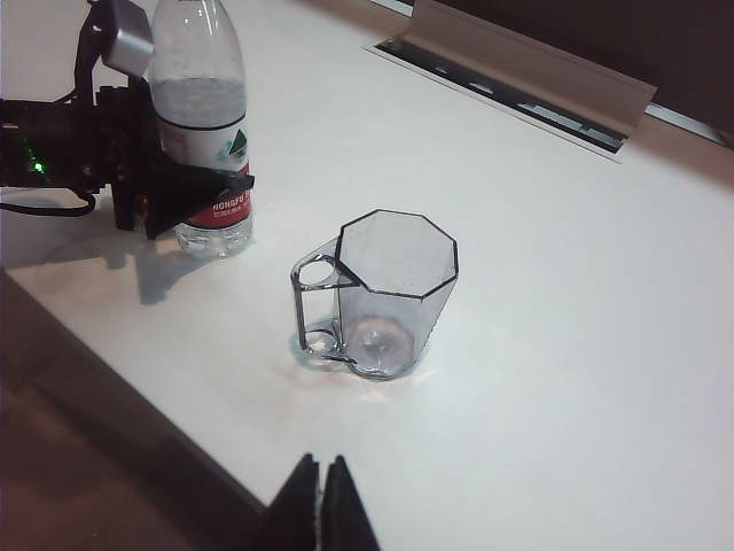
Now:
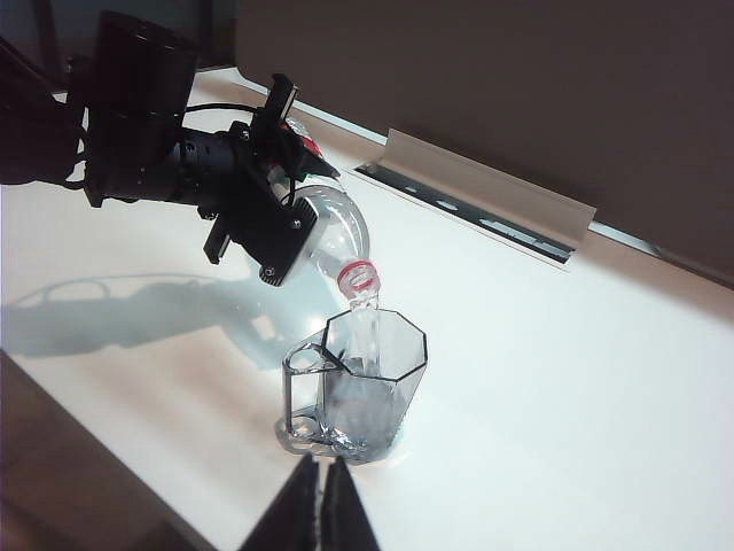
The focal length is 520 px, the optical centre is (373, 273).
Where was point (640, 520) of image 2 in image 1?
[689, 442]
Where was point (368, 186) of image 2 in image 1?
[391, 66]
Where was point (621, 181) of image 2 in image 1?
[688, 54]
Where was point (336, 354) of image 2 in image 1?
[352, 266]
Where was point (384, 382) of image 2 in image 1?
[408, 300]
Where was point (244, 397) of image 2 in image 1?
[255, 310]
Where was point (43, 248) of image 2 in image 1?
hidden
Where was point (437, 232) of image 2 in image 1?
[469, 119]
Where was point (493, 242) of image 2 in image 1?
[533, 129]
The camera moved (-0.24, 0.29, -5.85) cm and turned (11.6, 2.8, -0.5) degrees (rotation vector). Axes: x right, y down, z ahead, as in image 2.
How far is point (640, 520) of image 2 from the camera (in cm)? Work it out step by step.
In image 1: (689, 442)
Lens distortion: small
Without the rotation = (689, 442) rotated by (-11.6, -2.8, 0.5) degrees = (680, 564)
Disparity in y = 564 - 520 = 44 px
Pixels from centre = 564 - 273 = 291 px
Depth = (focal length * move down - pixels from centre * move ahead) / disparity = (520 * 0.29 - 291 * (-5.85)) / 44 = (150.8 - (-1702.35)) / 44 = 1853.15 / 44 = 42.1 cm
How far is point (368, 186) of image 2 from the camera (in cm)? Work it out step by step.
In image 1: (391, 66)
Lens distortion: small
Without the rotation = (391, 66) rotated by (-11.6, -2.8, 0.5) degrees = (366, 180)
Disparity in y = 180 - 186 = -6 px, too small to triangulate
Depth ~ 85.4 cm
